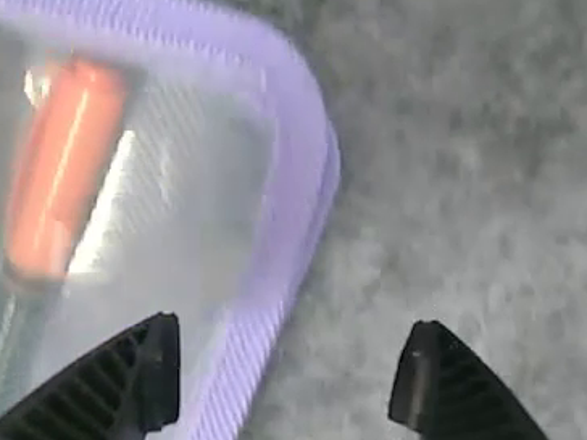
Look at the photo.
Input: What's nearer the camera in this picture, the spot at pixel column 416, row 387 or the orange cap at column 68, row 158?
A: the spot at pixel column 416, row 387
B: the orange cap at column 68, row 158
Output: A: the spot at pixel column 416, row 387
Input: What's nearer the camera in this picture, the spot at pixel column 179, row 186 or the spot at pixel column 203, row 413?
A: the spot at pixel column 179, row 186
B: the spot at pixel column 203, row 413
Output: A: the spot at pixel column 179, row 186
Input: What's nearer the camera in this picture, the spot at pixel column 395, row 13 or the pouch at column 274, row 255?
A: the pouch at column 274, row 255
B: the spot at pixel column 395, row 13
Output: B: the spot at pixel column 395, row 13
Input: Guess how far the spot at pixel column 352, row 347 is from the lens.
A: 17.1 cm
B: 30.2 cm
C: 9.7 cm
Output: A: 17.1 cm
